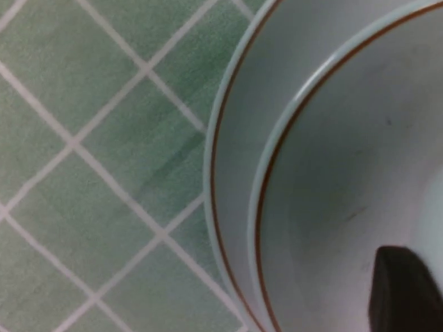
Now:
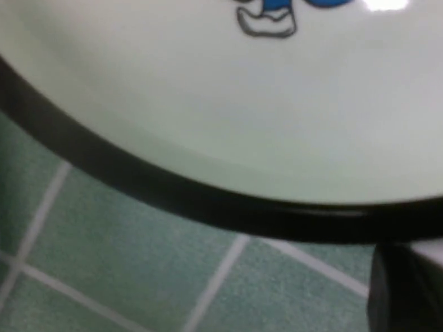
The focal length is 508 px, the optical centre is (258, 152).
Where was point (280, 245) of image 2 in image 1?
out of view
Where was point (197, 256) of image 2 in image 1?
out of view
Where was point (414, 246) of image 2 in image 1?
on the gripper
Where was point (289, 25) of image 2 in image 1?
out of view
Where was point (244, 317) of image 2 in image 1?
out of view
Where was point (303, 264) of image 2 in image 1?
out of view
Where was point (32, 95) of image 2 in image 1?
out of view
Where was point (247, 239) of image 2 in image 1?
out of view
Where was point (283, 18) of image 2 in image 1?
out of view
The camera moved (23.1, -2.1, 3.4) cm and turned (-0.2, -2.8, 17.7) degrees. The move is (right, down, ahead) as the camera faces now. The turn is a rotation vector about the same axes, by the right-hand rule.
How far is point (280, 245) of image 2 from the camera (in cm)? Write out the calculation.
In image 1: out of view, so can't triangulate
Estimated depth ≈ 12.0 cm
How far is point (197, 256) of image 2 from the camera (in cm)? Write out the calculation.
In image 1: out of view, so can't triangulate
Estimated depth ≈ 12.3 cm
